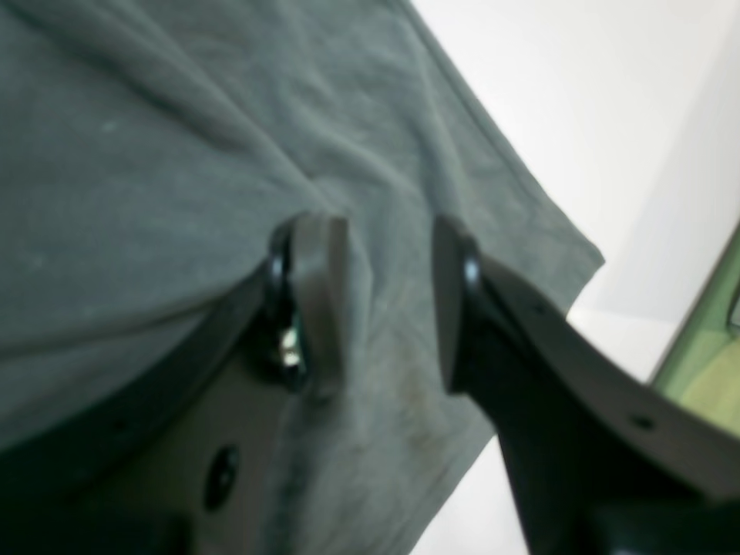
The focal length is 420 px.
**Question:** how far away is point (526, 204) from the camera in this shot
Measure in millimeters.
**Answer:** 210 mm

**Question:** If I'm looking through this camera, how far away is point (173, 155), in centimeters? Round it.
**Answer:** 14 cm

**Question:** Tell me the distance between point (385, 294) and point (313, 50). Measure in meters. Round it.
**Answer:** 0.10 m

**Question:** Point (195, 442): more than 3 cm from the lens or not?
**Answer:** yep

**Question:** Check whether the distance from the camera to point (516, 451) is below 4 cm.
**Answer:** nope

